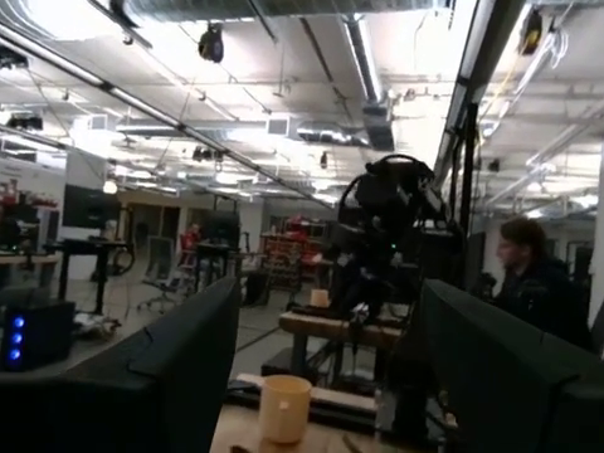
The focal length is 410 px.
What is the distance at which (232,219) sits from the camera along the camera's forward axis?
18.226 feet

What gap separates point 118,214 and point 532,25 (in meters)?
4.623

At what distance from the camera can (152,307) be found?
5.097 meters

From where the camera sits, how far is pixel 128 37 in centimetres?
287.0

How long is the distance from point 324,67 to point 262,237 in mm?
2534

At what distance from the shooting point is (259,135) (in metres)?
5.374

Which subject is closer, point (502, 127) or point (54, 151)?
point (502, 127)

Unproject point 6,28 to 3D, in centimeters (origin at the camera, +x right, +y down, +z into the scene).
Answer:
(-218.1, -146.4, 297.9)

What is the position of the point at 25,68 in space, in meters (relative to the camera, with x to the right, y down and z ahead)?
(-2.948, -1.685, 4.303)

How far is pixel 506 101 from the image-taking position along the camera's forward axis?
381.7cm

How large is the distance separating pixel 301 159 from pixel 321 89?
1428 mm

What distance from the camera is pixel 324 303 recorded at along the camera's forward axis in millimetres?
2189

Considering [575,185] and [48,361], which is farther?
[575,185]

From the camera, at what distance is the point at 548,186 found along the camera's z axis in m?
4.815

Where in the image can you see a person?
[530, 272]

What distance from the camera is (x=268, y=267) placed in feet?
17.708

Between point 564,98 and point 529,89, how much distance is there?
39.1 centimetres

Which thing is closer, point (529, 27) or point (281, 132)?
point (529, 27)
